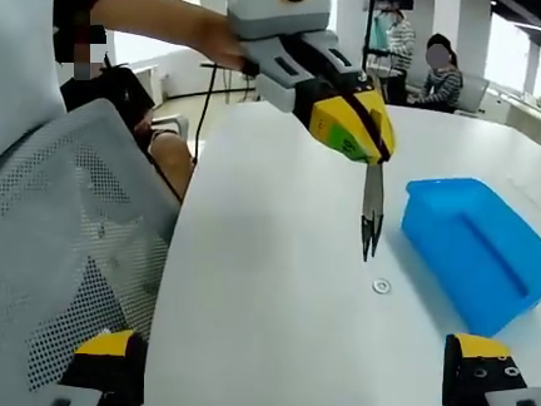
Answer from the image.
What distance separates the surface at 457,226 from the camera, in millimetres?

Estimated at 255 millimetres.

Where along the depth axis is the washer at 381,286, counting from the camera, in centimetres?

20.1 centimetres or so.

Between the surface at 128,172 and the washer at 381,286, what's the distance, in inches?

I get 10.8 inches.

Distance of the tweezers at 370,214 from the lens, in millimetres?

Approximately 173 millimetres.

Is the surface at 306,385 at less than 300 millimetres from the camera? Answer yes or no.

Yes

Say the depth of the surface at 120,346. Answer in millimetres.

87 millimetres or so.

